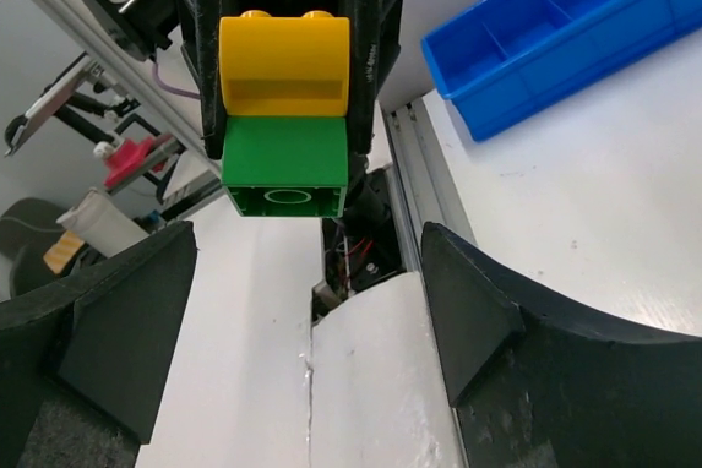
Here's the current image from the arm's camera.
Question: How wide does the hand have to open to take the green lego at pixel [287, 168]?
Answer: 3.1 cm.

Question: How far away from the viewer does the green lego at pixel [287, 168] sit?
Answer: 11.9 cm.

